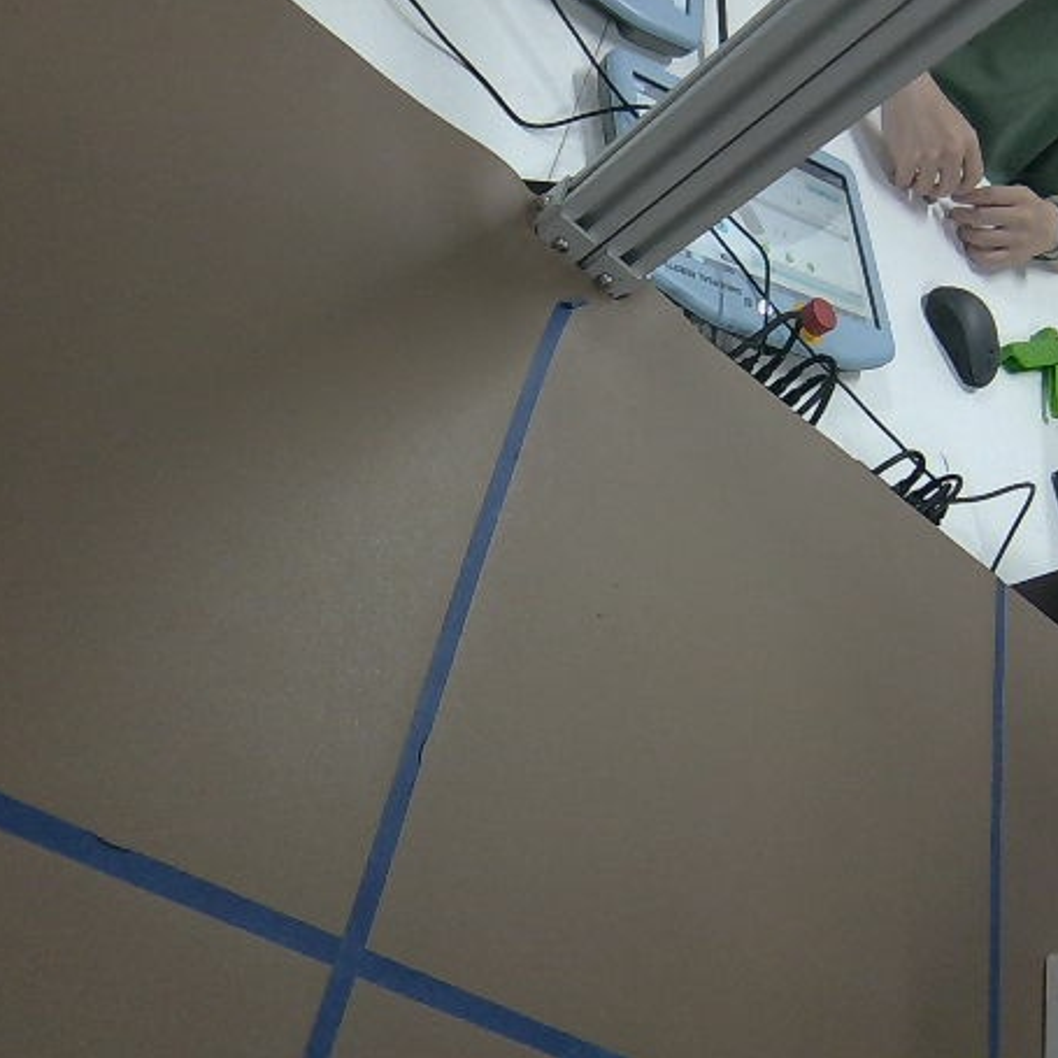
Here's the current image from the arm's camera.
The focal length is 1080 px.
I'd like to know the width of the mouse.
6.3 centimeters wide.
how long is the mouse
Best guess, 10.4 centimeters.
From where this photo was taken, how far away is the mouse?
105.2 centimeters or so.
